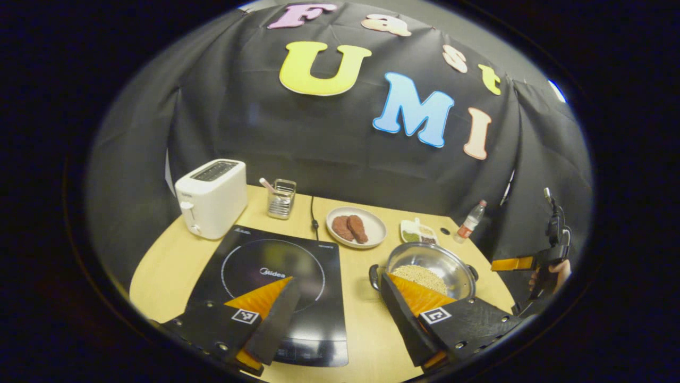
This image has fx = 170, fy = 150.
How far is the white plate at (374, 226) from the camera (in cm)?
58.0
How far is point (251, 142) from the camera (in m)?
0.605
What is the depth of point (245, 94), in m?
0.494
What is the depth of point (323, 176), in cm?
71.1
